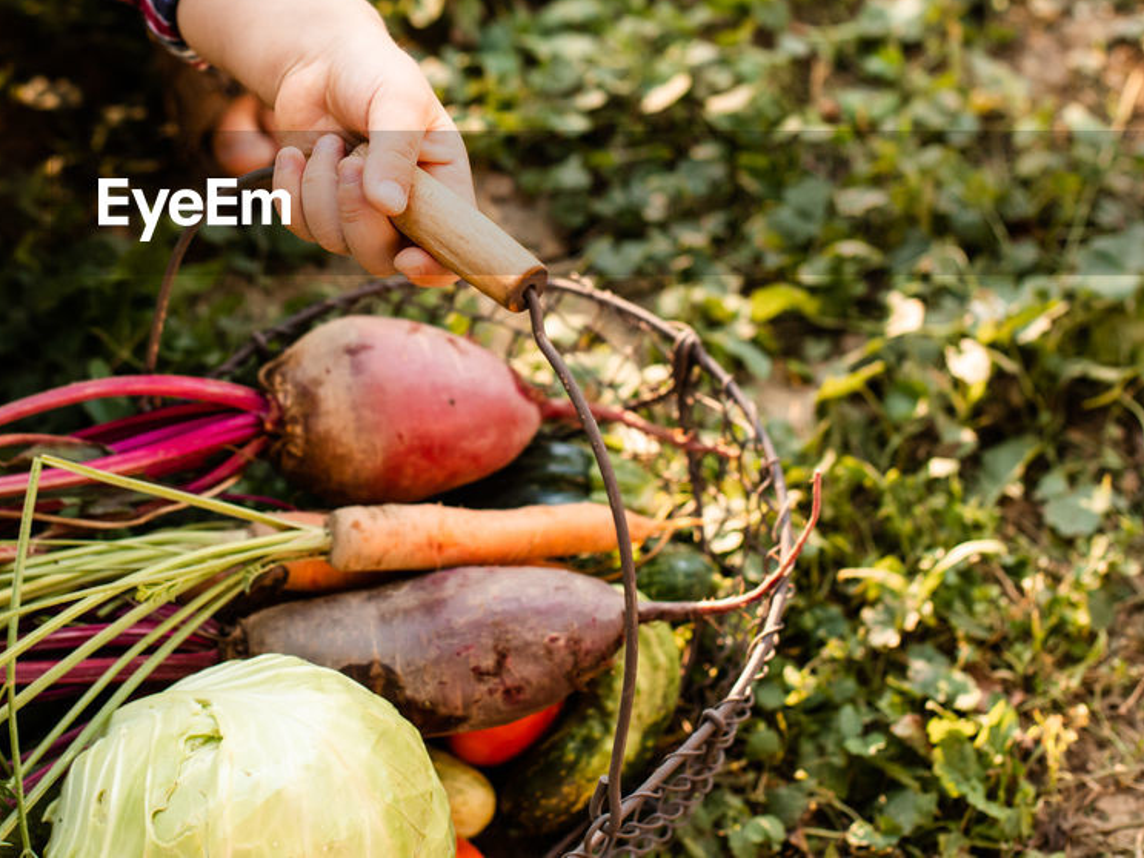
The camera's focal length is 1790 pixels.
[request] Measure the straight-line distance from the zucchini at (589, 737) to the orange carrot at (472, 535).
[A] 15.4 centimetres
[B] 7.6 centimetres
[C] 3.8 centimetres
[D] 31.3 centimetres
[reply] [B] 7.6 centimetres
